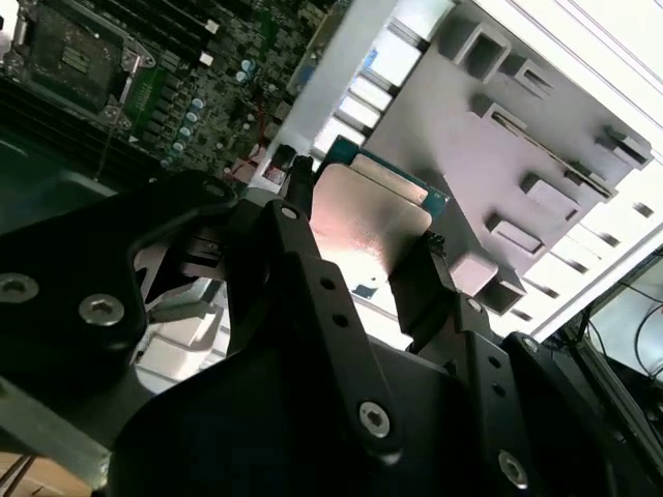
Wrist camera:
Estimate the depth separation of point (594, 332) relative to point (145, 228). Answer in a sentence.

Along the optical axis, point (594, 332) is offset behind point (145, 228) by 133.0 cm.

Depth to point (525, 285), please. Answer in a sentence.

The depth of point (525, 285) is 44.4 cm.

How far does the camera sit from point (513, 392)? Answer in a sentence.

The camera sees point (513, 392) at a depth of 8.6 cm.

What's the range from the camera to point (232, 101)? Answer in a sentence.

The camera depth at point (232, 101) is 32.2 cm.

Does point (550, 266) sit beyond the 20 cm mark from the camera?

yes

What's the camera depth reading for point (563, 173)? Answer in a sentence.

In this image, the depth of point (563, 173) is roughly 36.5 cm.

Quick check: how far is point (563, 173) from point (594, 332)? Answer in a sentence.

Point (563, 173) and point (594, 332) sit about 131.8 cm from each other.

